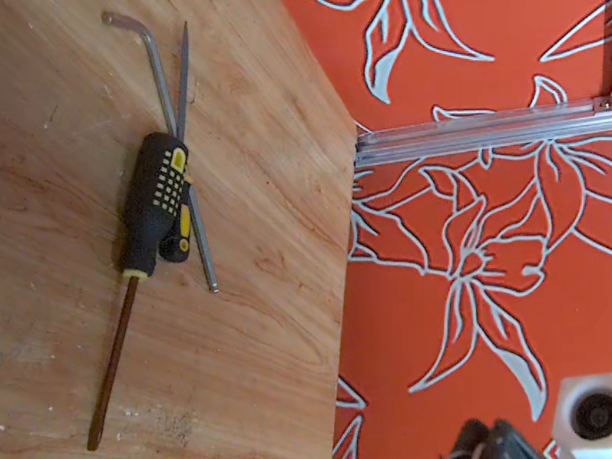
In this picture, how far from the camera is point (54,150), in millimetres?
359 mm
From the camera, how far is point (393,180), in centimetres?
81.5 cm
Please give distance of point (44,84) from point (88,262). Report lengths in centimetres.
9.6 cm
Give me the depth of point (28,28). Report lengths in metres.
0.359 m
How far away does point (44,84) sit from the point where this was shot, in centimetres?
36.2 cm
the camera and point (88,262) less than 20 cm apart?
no
